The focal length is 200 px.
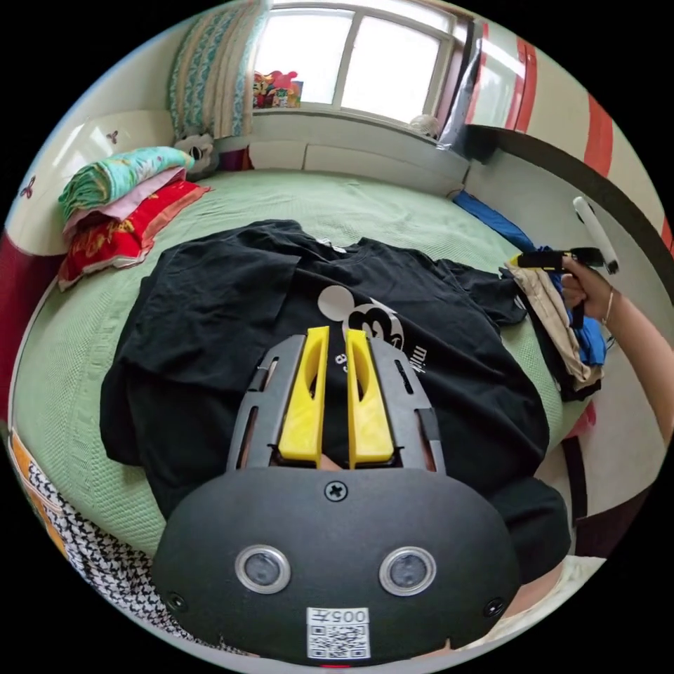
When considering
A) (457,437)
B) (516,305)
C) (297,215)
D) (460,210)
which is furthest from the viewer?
(460,210)

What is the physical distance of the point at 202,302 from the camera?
0.223 meters

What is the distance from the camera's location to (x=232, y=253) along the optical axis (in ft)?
0.898

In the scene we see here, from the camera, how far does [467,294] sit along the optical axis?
40.2cm

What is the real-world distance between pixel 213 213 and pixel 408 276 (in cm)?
67.7

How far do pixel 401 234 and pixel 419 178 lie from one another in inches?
55.74

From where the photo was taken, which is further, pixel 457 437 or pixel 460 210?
pixel 460 210

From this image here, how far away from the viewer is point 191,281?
0.236m

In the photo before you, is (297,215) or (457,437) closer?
(457,437)

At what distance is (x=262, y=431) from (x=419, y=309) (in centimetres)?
34.2

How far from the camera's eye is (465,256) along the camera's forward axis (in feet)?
1.790

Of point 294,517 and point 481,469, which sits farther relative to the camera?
point 481,469

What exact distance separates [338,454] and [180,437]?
6.89 inches

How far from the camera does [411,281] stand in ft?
1.293

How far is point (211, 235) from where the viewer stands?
1.107ft

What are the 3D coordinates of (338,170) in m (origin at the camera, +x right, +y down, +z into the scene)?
(-0.013, -1.344, 1.205)

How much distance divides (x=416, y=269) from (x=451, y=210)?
1138mm

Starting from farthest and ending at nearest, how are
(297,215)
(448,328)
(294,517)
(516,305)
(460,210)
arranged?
(460,210)
(297,215)
(516,305)
(448,328)
(294,517)

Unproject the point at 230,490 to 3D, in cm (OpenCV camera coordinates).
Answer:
(-3.2, 4.4, 4.3)

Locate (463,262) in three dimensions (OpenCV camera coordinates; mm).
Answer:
(384, -246, 512)

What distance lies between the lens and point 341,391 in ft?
0.753

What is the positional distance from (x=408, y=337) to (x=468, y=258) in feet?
1.620

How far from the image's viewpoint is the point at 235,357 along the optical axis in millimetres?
209
